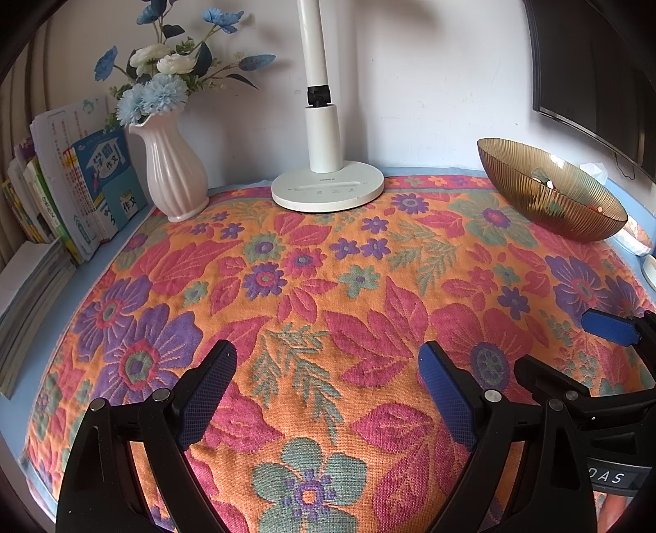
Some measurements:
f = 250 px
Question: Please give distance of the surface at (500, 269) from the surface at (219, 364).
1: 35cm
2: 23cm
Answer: 2: 23cm

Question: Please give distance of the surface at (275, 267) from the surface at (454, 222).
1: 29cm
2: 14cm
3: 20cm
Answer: 3: 20cm

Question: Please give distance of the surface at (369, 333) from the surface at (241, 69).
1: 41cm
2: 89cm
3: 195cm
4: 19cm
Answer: 1: 41cm

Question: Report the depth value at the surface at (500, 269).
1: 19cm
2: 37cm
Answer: 1: 19cm

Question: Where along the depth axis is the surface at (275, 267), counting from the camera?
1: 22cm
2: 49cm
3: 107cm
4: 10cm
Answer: 1: 22cm

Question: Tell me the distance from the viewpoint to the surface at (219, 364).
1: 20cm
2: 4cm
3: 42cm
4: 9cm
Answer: 4: 9cm

